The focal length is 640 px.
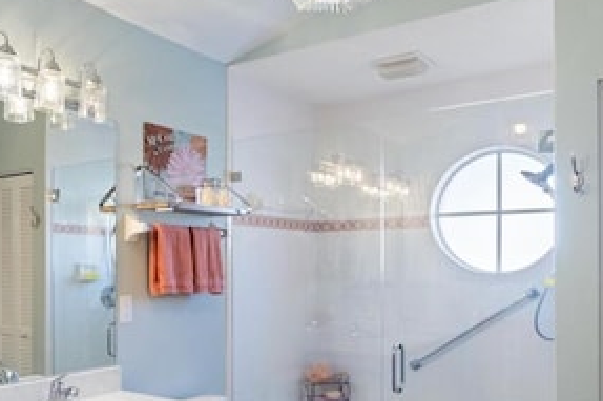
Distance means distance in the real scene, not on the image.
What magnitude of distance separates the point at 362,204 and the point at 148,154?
52.3 inches

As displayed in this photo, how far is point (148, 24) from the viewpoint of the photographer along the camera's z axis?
2.99 m

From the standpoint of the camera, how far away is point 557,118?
266cm

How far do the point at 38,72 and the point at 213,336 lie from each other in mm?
1602

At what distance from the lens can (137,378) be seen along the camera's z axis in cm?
280

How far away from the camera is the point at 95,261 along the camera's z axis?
2.65 meters

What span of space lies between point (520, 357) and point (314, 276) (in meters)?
1.21

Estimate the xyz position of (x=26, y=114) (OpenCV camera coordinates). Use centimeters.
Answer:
(-103, -32, 232)

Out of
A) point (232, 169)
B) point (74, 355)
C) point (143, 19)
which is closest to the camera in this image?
point (74, 355)

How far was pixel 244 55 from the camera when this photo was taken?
3.49 m

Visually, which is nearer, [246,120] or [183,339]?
[183,339]

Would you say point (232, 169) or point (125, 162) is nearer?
point (125, 162)

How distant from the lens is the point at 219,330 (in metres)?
3.35

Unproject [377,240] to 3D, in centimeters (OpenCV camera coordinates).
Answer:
(41, 24, 368)

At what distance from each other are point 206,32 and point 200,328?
4.83ft

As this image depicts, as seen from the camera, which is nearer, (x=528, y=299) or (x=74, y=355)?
(x=74, y=355)

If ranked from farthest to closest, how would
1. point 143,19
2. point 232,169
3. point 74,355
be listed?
point 232,169 → point 143,19 → point 74,355

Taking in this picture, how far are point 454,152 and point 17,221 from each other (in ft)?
7.39

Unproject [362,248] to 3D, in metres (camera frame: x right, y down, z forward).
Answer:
(0.33, 0.29, 3.71)

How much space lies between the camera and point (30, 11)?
97.4 inches

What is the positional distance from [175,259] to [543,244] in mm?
1882

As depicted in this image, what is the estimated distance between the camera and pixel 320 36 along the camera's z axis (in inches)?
129

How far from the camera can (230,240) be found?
3.48 metres
